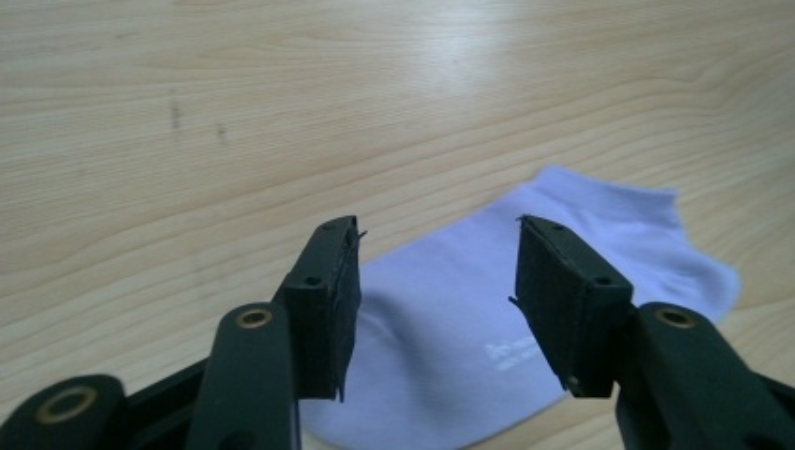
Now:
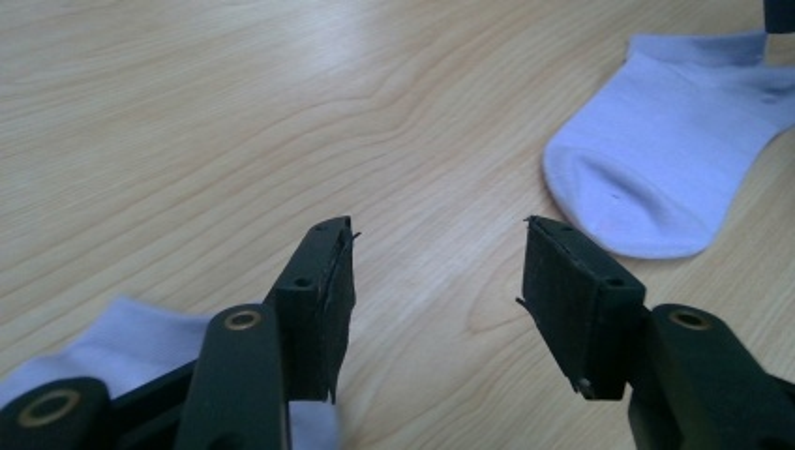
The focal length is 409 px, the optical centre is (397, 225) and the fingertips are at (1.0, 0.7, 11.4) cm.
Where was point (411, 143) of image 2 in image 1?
[730, 122]
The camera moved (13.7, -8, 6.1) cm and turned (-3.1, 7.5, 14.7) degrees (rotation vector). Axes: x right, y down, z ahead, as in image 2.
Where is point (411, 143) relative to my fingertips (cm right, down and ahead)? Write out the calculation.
Same point in image 1: (730, 122)
Lens distortion: small
With the camera's turn undone = (730, 122) rotated by (3.1, -7.5, -14.7) degrees = (619, 39)
Shift in x = 619 − 411 = 208 px
Pixels from centre = 619 − 397 = 222 px
Depth = (focal length × move right − pixels from centre × move ahead) / shift = (409 × 13.7 − 222 × 6.1) / 208 = (5603.3 − 1354.2) / 208 = 4249.1 / 208 = 20.4 cm
Right of the camera = (x − centre x) × depth / focal length = (411 − 397) × 20.4 / 409 = 0.7 cm
Down from the camera = (y − centre y) × depth / focal length = (143 − 225) × 20.4 / 409 = -4.1 cm
Offset = (right, down, depth) − fingertips = (0.7, -4.1, 20.4) − (1.0, 0.7, 11.4) = (-0.3, -4.8, 9.0) cm
Between the fingers? no
